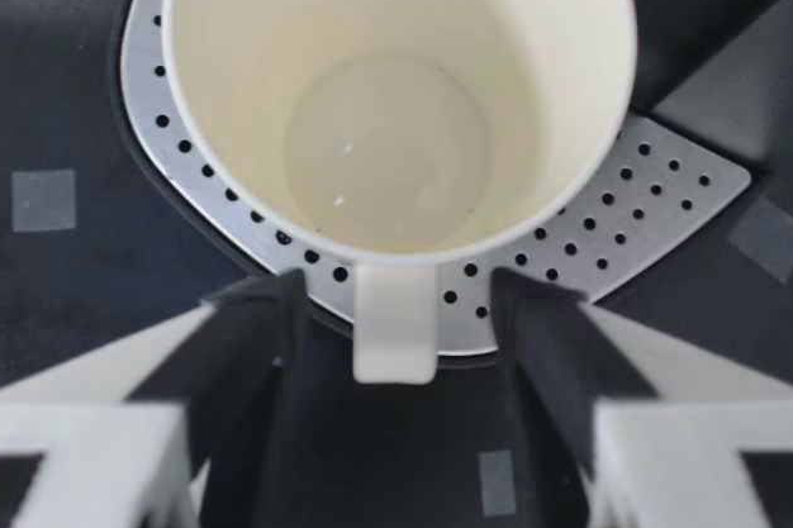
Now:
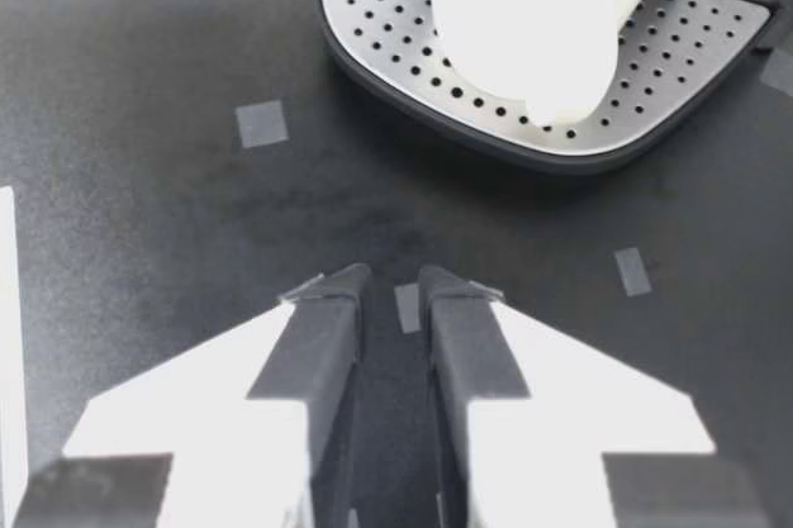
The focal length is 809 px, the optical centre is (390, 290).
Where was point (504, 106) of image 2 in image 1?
[346, 268]
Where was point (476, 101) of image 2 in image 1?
[312, 250]
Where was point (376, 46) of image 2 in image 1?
[186, 145]
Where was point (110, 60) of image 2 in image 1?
out of view
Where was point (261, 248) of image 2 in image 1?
[15, 380]
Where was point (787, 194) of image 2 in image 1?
hidden
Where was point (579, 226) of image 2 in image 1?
[439, 410]
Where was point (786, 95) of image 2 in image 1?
[755, 267]
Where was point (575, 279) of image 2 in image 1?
[419, 482]
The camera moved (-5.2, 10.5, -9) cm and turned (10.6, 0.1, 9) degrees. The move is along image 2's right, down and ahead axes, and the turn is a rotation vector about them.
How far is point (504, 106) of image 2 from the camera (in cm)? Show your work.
Same point in image 1: (346, 268)
Lens distortion: small
With the camera's turn undone = (346, 268) rotated by (-10.6, -0.1, -9) degrees = (353, 426)
Shift in y = 426 − 106 = 320 px
Pixels from centre = 426 − 290 = 136 px
Depth = (focal length × move down − pixels from centre × move ahead) ÷ shift = (809 × 10.5 − 136 × (-9)) ÷ 320 = (8494.5 − (-1224)) ÷ 320 = 9718.5 ÷ 320 = 30.4 cm
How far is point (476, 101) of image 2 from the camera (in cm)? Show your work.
Same point in image 1: (312, 250)
Lens distortion: small
With the camera's turn undone = (312, 250) rotated by (-10.6, -0.1, -9) degrees = (316, 413)
Shift in y = 413 − 101 = 312 px
Pixels from centre = 413 − 290 = 123 px
Depth = (focal length × move down − pixels from centre × move ahead) ÷ shift = (809 × 10.5 − 123 × (-9)) ÷ 312 = (8494.5 − (-1107)) ÷ 312 = 9601.5 ÷ 312 = 30.8 cm
